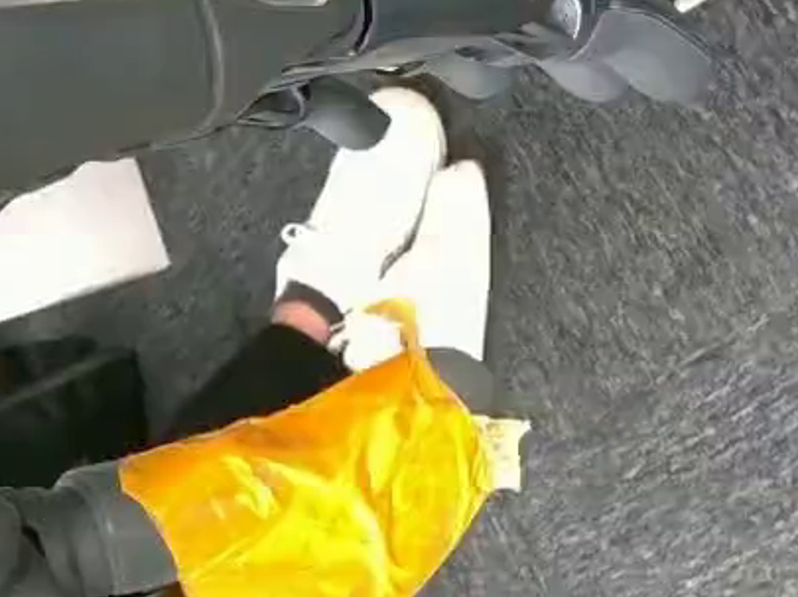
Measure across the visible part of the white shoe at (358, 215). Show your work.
Real size ~ 19.5 cm
Endpoints: (311, 288), (431, 105)
Size in the image = sqrt((431 - 311)**2 + (288 - 105)**2) = 219 px
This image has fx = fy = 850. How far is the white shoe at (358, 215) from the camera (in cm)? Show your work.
Depth = focal length * real size / size in the image = 850 * 19.5 / 219 = 75.7 cm
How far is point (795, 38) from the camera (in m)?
0.617
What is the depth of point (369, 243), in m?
0.716
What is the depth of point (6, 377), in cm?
100.0
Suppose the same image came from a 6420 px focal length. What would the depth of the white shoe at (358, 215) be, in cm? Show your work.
Depth = focal length * real size / size in the image = 6420 * 19.5 / 219 = 571.6 cm
